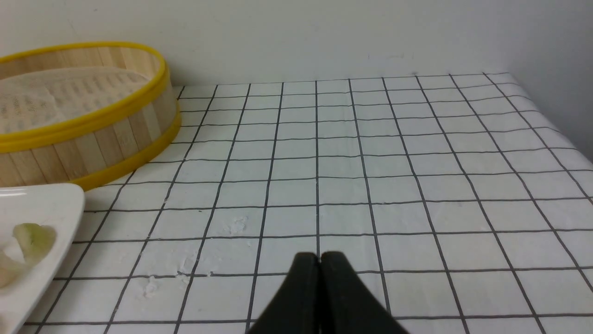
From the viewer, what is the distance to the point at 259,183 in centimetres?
40.5

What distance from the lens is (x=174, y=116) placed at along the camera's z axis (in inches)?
19.11

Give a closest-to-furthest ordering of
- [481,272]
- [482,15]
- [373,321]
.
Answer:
[373,321]
[481,272]
[482,15]

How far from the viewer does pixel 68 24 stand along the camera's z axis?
1.815 feet

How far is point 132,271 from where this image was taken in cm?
32.8

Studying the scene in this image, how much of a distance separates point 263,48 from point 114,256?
1.111 feet

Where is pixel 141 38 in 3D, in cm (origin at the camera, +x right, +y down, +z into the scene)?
(-21.7, -18.1, 56.2)

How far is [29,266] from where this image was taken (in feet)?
1.07

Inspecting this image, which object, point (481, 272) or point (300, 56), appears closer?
point (481, 272)

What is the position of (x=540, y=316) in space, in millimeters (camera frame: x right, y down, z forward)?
(152, 92, 272)

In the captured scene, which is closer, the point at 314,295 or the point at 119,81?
the point at 314,295

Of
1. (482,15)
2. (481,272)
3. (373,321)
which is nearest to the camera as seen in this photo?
(373,321)

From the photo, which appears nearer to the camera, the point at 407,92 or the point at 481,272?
the point at 481,272

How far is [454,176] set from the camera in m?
0.39

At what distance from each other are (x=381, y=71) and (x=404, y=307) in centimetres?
37.4

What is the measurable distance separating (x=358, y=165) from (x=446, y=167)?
3.29 inches

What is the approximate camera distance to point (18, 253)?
13.22 inches

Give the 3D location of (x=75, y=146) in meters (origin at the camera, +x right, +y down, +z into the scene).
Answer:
(-0.208, -0.025, 0.383)

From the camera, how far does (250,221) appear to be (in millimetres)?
364

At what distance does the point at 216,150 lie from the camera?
0.46 meters

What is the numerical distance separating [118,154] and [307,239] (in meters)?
0.21

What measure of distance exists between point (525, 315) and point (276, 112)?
34.7 cm

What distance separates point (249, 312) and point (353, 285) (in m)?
0.21
